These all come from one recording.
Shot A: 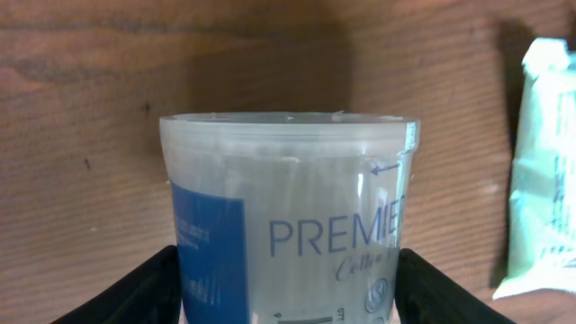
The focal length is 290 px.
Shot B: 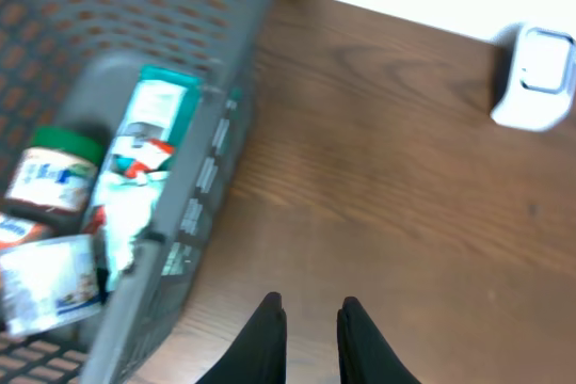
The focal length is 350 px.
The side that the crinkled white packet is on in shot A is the right.
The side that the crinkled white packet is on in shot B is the left.
